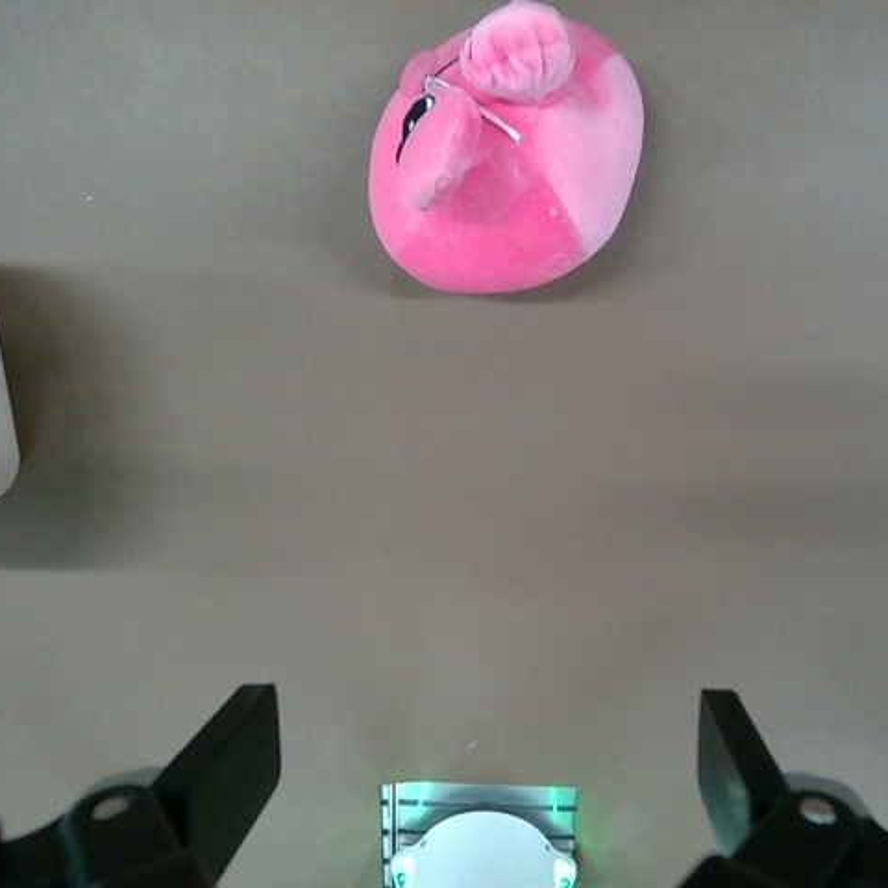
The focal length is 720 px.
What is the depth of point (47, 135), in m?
0.502
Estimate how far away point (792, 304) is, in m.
0.554
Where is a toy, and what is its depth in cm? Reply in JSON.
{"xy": [507, 139], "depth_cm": 37.5}
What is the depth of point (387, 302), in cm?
54.6
